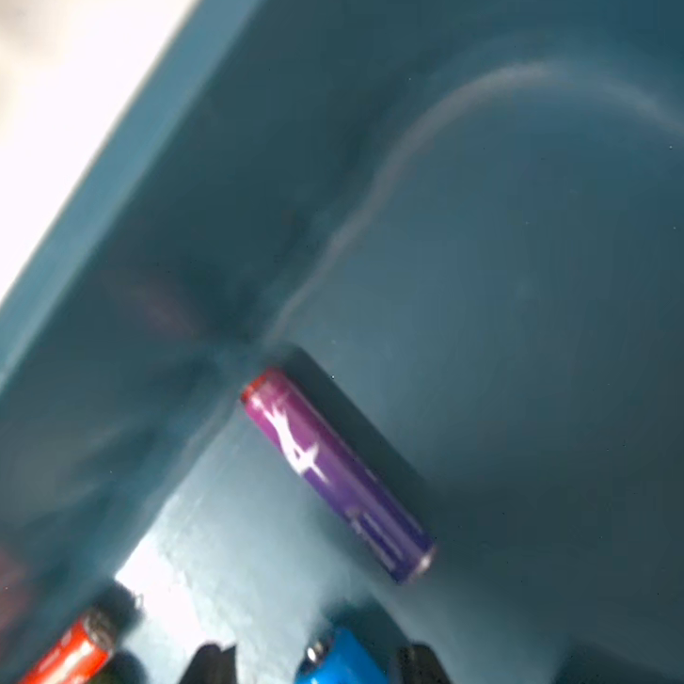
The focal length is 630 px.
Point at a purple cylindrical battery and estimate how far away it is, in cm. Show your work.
Pixel: (280, 410)
Endpoints: (253, 382), (423, 571)
Apparent span = √((423 - 253)² + (571 - 382)²) = 254 px
Actual span ≈ 4.5 cm
Distance from the camera = focal length × actual span / apparent span = 630 × 4.5 / 254 = 11.2 cm
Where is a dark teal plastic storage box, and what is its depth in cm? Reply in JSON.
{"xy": [663, 124], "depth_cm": 11.0}
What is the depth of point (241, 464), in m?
0.126
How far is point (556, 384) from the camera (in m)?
0.116
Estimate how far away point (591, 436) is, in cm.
11.5
